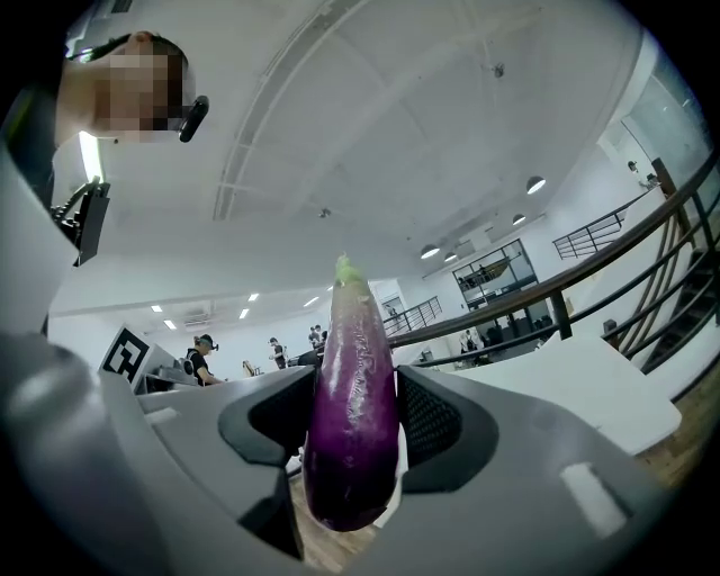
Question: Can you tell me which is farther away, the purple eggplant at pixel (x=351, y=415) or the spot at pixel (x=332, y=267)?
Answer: The spot at pixel (x=332, y=267).

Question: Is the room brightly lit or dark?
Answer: Brightly lit

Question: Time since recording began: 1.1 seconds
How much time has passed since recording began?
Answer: 1.1 seconds

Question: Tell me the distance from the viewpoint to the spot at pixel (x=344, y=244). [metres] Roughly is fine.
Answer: 3.8 m.

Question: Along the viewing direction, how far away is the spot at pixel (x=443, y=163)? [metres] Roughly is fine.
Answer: 2.9 m.

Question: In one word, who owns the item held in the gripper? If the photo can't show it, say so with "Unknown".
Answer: Unknown

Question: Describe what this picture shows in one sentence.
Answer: A gripper holds a purple eggplant upright in a large white room with dark curved railings, ceiling lights and several people, one of them close by with a blurred-out face.

